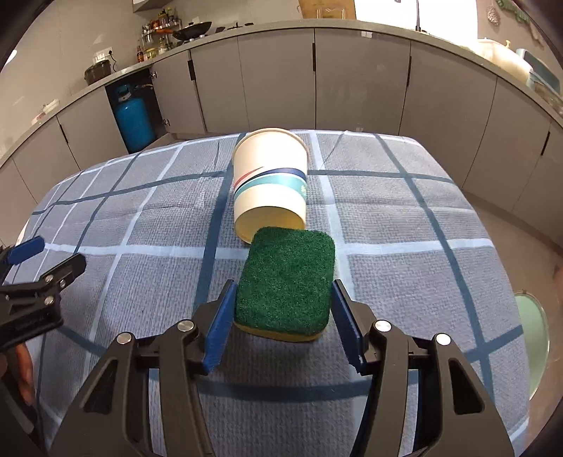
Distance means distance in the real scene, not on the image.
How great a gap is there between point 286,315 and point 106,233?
23.4 centimetres

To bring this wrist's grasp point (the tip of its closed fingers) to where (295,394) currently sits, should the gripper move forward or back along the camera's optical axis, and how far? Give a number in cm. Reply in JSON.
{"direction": "back", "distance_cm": 2.9}

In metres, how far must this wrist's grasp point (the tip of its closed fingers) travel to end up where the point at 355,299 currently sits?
0.051

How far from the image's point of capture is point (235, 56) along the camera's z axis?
2.918ft

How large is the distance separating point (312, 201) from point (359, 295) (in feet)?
0.329

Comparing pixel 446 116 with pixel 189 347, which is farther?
pixel 446 116

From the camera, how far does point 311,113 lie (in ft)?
3.288

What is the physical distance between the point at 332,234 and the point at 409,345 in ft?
0.389

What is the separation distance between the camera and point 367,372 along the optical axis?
0.201ft

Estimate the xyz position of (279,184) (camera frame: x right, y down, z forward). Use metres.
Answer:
(-0.002, -0.032, 0.144)

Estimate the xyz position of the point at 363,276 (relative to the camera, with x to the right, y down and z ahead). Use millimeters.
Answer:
(60, 34, 149)

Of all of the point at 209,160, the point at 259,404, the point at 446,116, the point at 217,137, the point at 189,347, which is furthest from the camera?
the point at 446,116

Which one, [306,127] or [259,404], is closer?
[259,404]

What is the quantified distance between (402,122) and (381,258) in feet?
3.172

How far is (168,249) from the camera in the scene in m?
0.174

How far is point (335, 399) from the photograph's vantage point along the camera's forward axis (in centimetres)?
9.5

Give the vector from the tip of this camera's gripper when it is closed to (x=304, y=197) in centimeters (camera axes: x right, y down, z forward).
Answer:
(1.4, -6.0, 2.1)

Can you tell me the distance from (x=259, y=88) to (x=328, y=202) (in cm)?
111.1

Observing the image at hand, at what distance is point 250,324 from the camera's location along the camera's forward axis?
0.346 feet

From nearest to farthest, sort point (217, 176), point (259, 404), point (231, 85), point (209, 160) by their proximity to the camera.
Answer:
1. point (259, 404)
2. point (217, 176)
3. point (209, 160)
4. point (231, 85)

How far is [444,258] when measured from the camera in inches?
5.89

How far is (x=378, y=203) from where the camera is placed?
0.198 meters

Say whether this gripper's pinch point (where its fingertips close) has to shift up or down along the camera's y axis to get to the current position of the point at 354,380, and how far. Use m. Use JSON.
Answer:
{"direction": "down", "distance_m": 0.053}

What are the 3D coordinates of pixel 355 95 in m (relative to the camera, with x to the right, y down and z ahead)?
(0.342, -0.629, 0.827)

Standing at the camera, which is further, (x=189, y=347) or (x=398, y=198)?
(x=398, y=198)

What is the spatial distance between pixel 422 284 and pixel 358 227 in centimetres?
7.4

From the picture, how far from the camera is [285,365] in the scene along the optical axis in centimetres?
11.3
